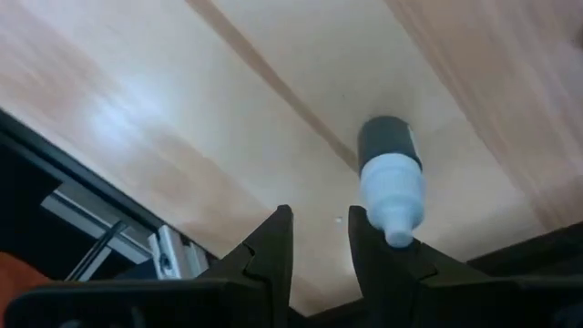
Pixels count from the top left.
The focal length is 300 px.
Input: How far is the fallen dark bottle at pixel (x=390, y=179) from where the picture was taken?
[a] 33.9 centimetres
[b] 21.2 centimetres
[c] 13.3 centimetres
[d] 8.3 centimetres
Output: [d] 8.3 centimetres
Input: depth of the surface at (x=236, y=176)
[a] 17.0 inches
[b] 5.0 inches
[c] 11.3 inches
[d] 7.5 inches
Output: [b] 5.0 inches
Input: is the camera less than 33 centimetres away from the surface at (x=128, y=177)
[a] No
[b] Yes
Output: [b] Yes
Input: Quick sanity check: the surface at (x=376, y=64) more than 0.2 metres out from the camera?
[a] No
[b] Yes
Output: [a] No
